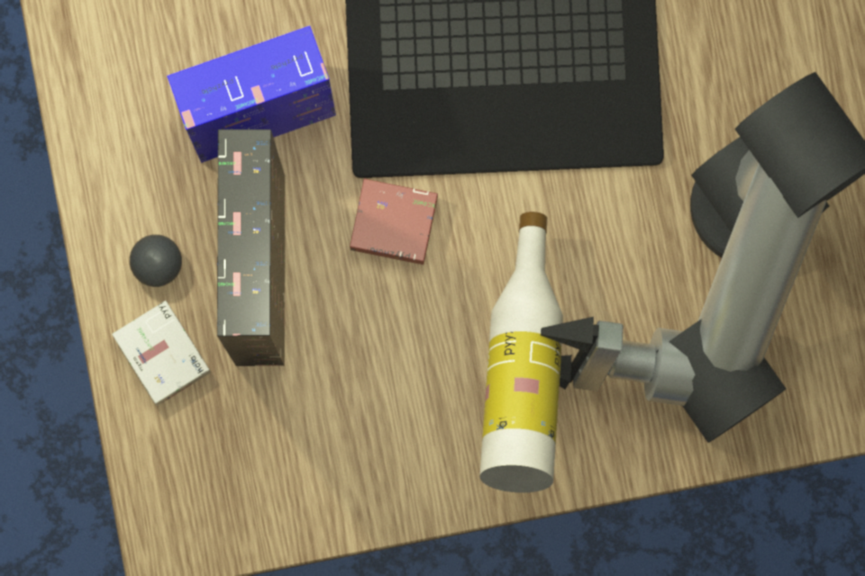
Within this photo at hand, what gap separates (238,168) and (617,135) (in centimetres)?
48.5

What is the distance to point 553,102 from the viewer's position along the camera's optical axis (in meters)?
3.450

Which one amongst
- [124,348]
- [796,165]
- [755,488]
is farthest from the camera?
[755,488]

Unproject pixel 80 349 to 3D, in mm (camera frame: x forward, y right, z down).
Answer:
(4172, -461, 81)

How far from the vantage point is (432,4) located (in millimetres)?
3465

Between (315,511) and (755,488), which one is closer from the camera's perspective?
(315,511)

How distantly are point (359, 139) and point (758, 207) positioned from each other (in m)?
0.476

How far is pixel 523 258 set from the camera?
3361 mm

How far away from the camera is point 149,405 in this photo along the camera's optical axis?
11.225ft

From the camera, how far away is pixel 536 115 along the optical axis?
3.448 meters

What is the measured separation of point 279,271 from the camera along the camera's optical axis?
10.926 feet

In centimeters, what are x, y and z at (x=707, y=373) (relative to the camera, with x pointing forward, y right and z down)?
(331.2, 28.7, 8.9)

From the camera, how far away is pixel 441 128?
11.309 feet

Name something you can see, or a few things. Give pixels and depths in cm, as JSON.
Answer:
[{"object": "box", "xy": [394, 221], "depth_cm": 341.6}]

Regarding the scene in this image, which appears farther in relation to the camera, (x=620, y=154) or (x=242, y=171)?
(x=620, y=154)

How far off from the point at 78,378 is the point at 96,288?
0.745m

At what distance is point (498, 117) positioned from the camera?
344.8cm

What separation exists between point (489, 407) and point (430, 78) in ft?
1.297
